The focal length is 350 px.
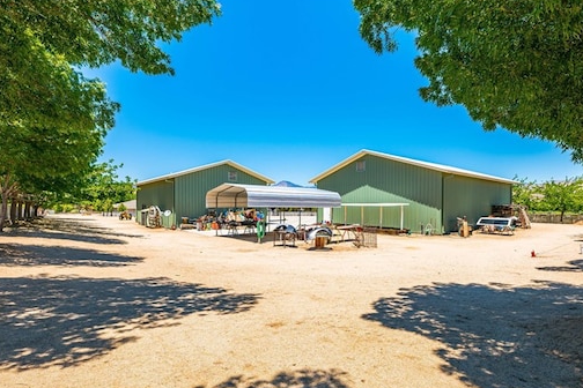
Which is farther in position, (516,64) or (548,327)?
(548,327)

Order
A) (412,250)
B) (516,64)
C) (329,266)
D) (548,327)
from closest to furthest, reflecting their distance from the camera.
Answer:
(516,64) → (548,327) → (329,266) → (412,250)

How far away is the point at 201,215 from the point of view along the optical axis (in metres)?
29.5

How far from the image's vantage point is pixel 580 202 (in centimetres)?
3671

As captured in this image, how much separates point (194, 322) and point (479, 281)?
24.5 ft

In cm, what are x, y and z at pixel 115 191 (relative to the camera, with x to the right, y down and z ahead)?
(-3560, -44, 7030)

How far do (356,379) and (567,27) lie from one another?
150 inches

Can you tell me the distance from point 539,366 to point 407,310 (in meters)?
2.49

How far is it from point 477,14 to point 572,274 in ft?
32.4

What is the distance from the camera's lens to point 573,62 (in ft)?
11.6

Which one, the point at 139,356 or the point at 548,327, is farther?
the point at 548,327

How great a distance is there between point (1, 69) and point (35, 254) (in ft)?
28.7

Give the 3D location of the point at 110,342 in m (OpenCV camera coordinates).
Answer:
(-2.44, 2.01, 4.63)

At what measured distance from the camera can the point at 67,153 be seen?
1321 cm

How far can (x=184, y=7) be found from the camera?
19.5 feet

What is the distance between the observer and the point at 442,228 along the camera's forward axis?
23.0m

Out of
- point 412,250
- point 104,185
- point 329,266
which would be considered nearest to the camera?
point 329,266

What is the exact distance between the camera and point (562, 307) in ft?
21.2

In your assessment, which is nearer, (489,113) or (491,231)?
(489,113)

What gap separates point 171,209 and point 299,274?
69.5 ft

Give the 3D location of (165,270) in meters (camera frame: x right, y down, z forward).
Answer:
(-3.79, 2.34, 10.43)

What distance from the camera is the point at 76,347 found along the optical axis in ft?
14.5

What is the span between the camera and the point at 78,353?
166 inches
